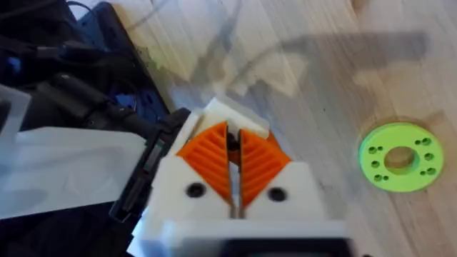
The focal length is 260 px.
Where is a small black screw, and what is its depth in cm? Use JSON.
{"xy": [276, 193], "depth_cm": 14.2}
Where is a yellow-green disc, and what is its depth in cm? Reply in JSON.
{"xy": [408, 178], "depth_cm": 32.1}
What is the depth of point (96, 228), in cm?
134.6
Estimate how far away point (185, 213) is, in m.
0.123
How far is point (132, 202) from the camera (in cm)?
21.7
